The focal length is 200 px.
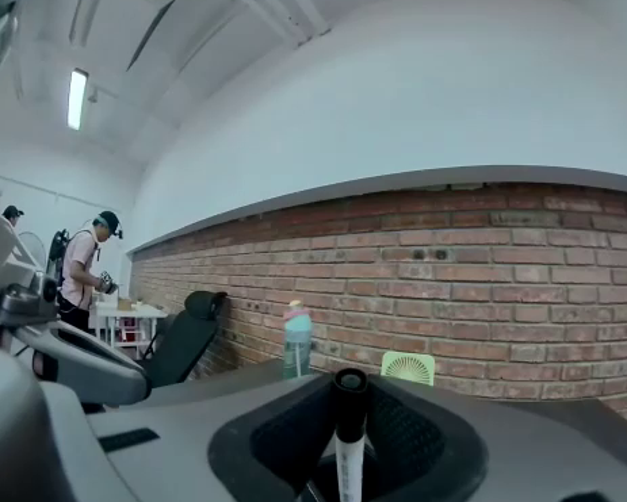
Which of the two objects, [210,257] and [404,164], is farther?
[210,257]

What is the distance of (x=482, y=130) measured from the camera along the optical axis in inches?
17.33

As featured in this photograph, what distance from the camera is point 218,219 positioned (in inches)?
47.49

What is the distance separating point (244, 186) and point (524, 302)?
1.240 metres

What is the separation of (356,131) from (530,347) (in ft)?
3.006

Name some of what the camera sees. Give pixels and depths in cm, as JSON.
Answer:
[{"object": "marker", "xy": [348, 444], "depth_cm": 8.5}]

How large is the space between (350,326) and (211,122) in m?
2.067

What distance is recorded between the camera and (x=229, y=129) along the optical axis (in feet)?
4.568

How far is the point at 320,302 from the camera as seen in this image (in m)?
0.783

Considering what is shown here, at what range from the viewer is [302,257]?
88.4cm

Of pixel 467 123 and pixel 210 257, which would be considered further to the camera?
pixel 210 257

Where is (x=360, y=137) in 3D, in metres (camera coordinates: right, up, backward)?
(0.155, 0.413, -0.687)

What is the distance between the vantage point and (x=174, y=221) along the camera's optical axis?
1.613 meters

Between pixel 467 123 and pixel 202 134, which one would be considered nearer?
pixel 467 123

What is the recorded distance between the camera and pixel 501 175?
427mm

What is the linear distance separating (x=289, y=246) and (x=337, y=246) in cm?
25.4

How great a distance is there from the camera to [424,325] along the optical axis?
21.26 inches

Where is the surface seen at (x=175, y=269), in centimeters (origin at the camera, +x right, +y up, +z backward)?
(-124.2, -13.9, -173.2)
